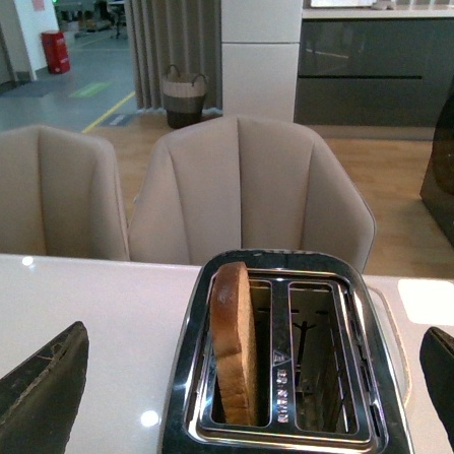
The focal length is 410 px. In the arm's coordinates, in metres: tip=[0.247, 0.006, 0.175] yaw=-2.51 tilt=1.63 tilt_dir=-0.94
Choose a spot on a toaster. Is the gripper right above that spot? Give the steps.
Toaster: pixel (286, 447)
Spot straight below the gripper: below the picture
Error right in the picture ≈ 0.027 m
Error up in the picture ≈ 0.074 m
Picture right, in the arm's axes = (cos(yaw), sin(yaw)) = (cos(-2.51), sin(-2.51)) = (-0.807, -0.590)
Picture up, in the arm's axes = (-sin(yaw), cos(yaw)) = (0.590, -0.807)
Move = error right × picture right + error up × picture up = 0.027 × (-0.807, -0.590) + 0.074 × (0.590, -0.807) = (0.022, -0.076) m
New position = tip + move = (0.247, 0.006) + (0.022, -0.076) = (0.269, -0.070) m
Distance to move = √(0.022² + (-0.076)²) = 0.079 m
Lined up (within 0.02 m)? 0.079 ≥ 0.02, so no
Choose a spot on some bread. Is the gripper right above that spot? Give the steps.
Bread: pixel (233, 340)
Spot straight below the gripper: below the picture
Error right in the picture ≈ -0.002 m
Error up in the picture ≈ 0.121 m
Picture right, in the arm's axes = (cos(yaw), sin(yaw)) = (cos(-2.51), sin(-2.51)) = (-0.807, -0.590)
Picture up, in the arm's axes = (-sin(yaw), cos(yaw)) = (0.590, -0.807)
Move = error right × picture right + error up × picture up = -0.002 × (-0.807, -0.590) + 0.121 × (0.590, -0.807) = (0.073, -0.096) m
New position = tip + move = (0.247, 0.006) + (0.073, -0.096) = (0.320, -0.090) m
Distance to move = √(0.073² + (-0.096)²) = 0.121 m
Lined up (within 0.02 m)? 0.121 ≥ 0.02, so no
